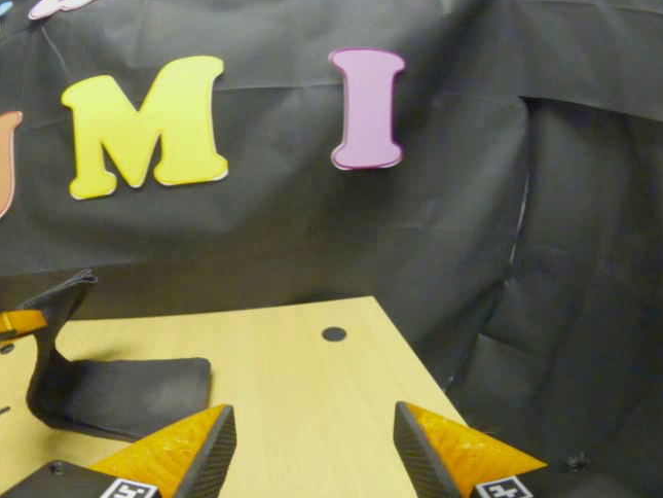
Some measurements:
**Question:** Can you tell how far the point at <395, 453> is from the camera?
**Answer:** approximately 38 cm

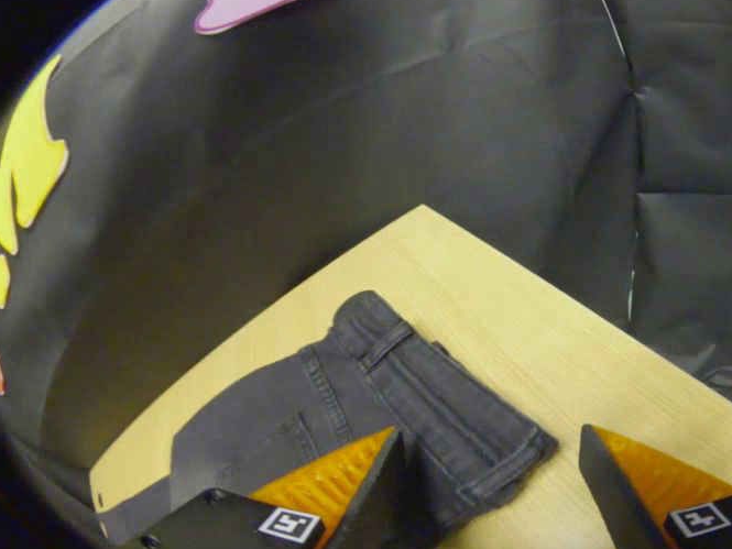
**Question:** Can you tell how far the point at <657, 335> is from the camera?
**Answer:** approximately 60 cm

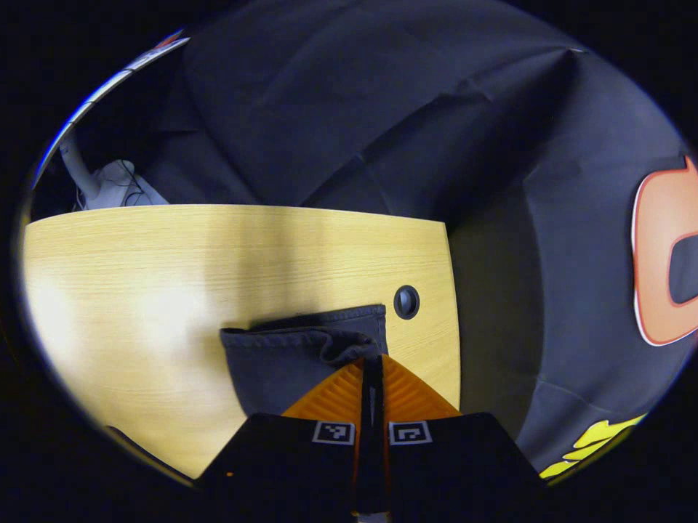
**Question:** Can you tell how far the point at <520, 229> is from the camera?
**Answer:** approximately 28 cm

